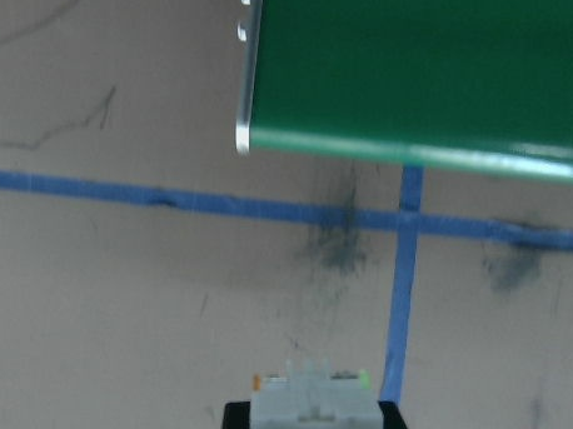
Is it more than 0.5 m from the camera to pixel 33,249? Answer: No.
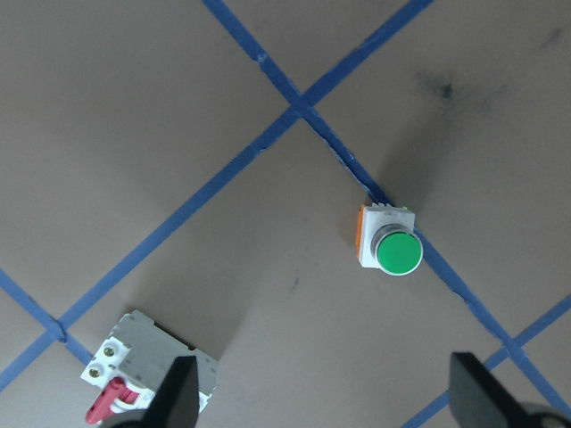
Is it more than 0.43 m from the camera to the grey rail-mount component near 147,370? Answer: No.
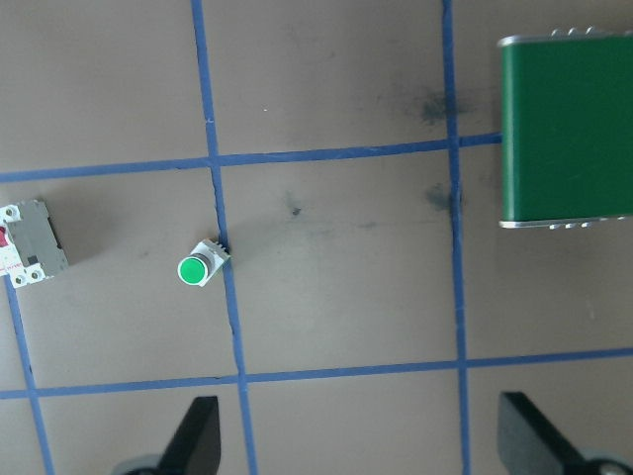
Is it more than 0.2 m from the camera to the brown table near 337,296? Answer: Yes.
